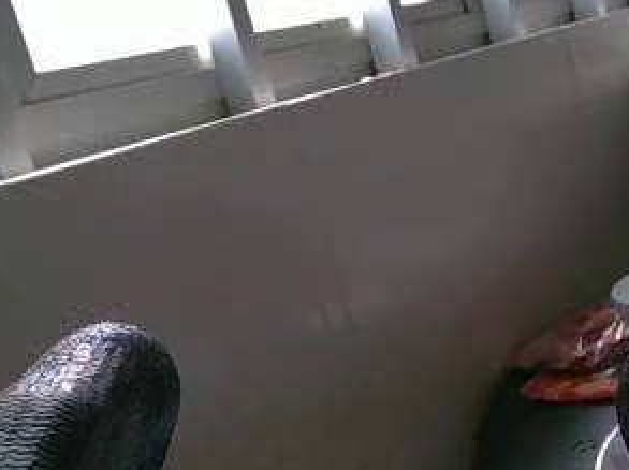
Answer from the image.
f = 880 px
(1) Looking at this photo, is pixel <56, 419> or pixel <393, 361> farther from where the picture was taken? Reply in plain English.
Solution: Between pixel <56, 419> and pixel <393, 361>, the greater distance from the camera belongs to pixel <393, 361>.
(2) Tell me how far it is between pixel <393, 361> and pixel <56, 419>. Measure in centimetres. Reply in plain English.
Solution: The distance separating pixel <393, 361> and pixel <56, 419> is roughly 53.5 cm.
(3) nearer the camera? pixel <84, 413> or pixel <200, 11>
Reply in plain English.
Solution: Of pixel <84, 413> and pixel <200, 11>, the one in front from the camera's view is pixel <84, 413>.
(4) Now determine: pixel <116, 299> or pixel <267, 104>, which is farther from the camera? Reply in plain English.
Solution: Between pixel <267, 104> and pixel <116, 299>, the one that lies farther from the camera is pixel <267, 104>.
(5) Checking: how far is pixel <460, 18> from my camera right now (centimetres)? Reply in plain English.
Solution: In this image, the depth of pixel <460, 18> is roughly 87.6 cm.
